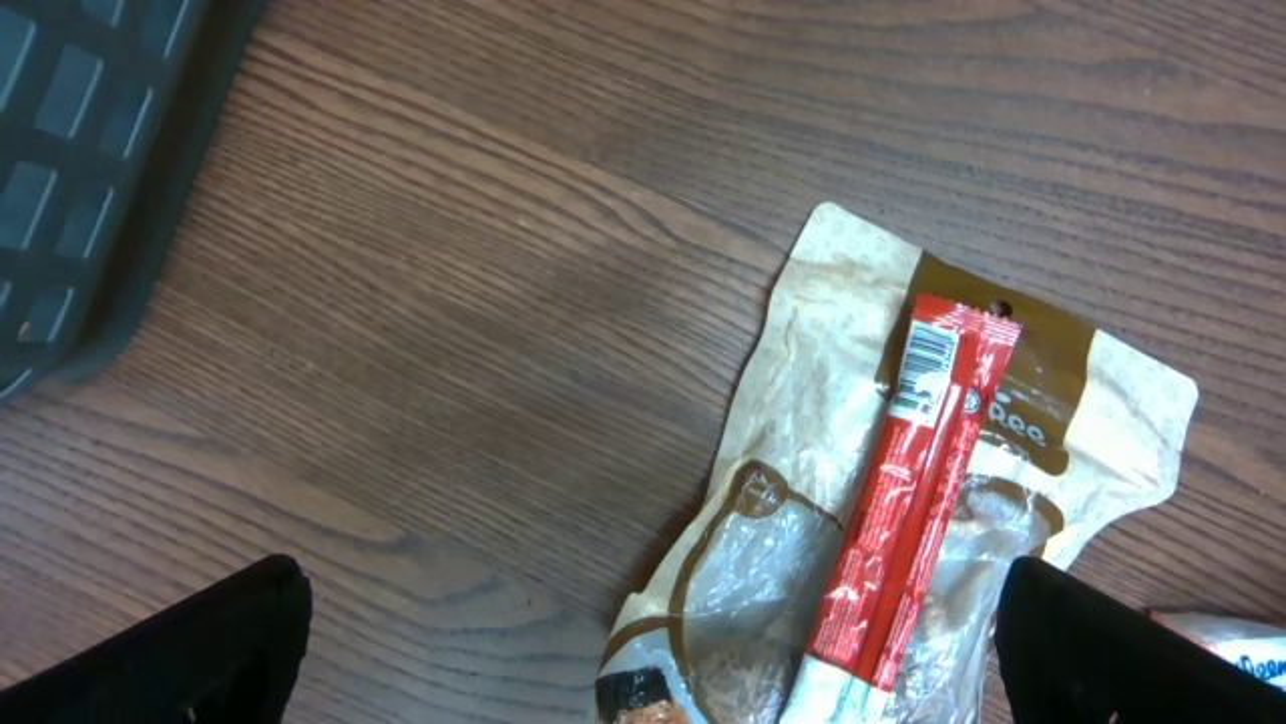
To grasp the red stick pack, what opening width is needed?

I'd estimate 2.8 centimetres.

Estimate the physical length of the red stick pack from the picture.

I make the red stick pack about 12.5 centimetres.

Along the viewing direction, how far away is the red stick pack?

Around 21.4 centimetres.

